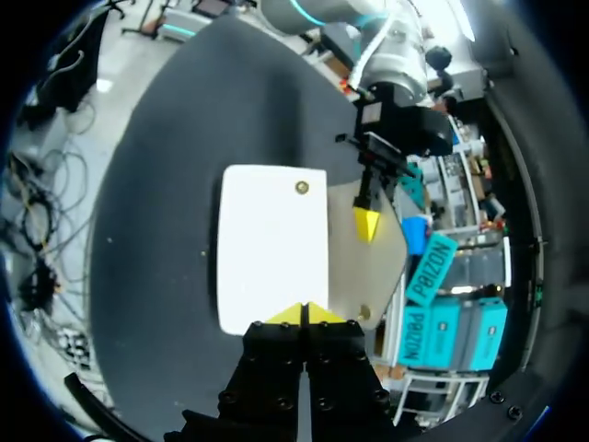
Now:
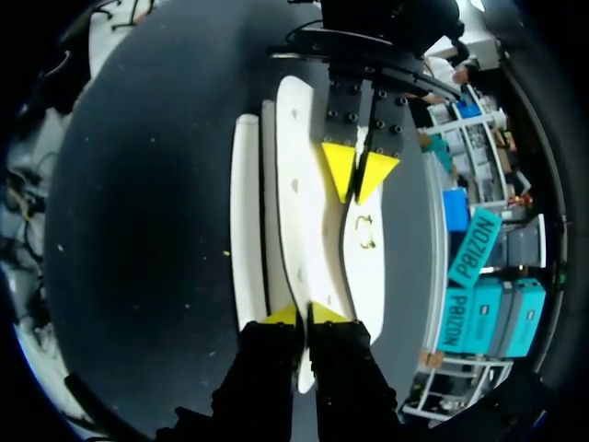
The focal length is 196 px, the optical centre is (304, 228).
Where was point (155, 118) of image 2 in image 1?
[169, 173]
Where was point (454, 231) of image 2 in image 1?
[413, 255]
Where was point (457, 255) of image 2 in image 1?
[414, 276]
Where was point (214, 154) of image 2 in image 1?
[201, 198]
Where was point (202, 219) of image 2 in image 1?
[193, 234]
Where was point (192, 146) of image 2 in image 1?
[190, 193]
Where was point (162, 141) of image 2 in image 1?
[173, 188]
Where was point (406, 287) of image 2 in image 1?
hidden
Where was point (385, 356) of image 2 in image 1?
hidden
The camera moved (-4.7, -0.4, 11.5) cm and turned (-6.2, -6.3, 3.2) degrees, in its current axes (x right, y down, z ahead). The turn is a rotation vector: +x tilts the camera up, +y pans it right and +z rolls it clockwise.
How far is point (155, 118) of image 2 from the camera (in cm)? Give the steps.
Match in image 1: (169, 173)
Lens distortion: too large to triangulate
Depth ≈ 9.2 cm
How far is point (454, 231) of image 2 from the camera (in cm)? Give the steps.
Match in image 1: (413, 255)
Lens distortion: too large to triangulate
Depth ≈ 71.8 cm
